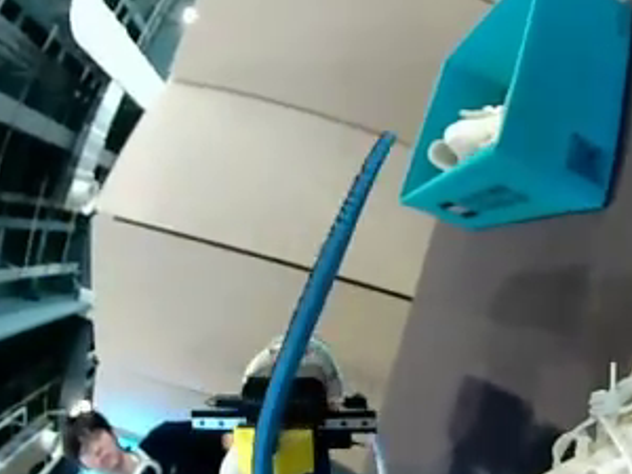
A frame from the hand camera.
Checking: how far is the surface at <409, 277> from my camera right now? The camera is 68.1 in from the surface at <409, 277>.
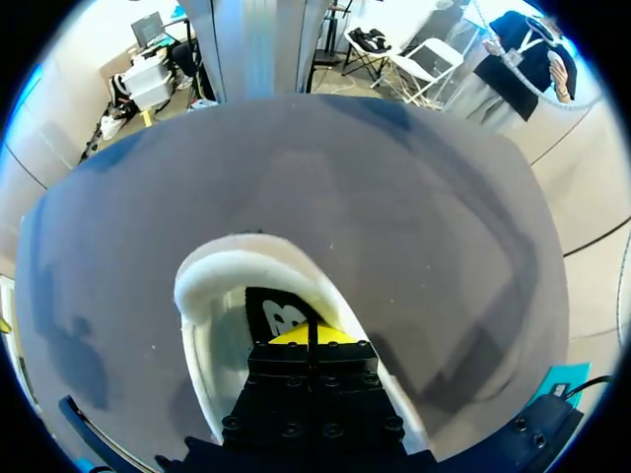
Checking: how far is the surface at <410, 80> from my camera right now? The camera is 65.9 in from the surface at <410, 80>.
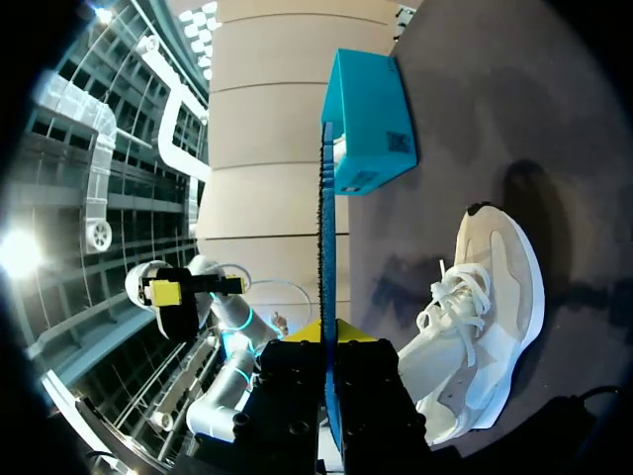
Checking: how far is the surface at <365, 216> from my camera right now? The camera is 27.3 in from the surface at <365, 216>.
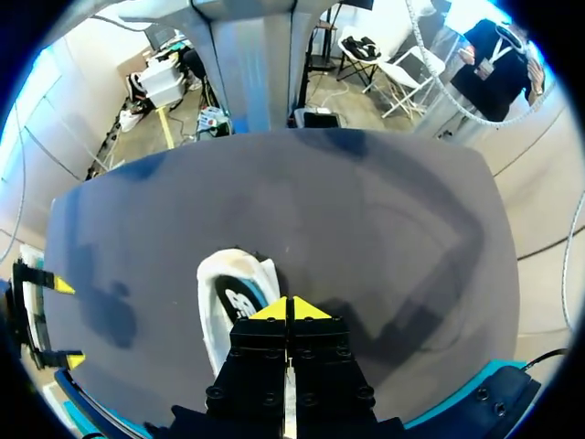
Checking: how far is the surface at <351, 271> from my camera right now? The camera is 10.8 in from the surface at <351, 271>.
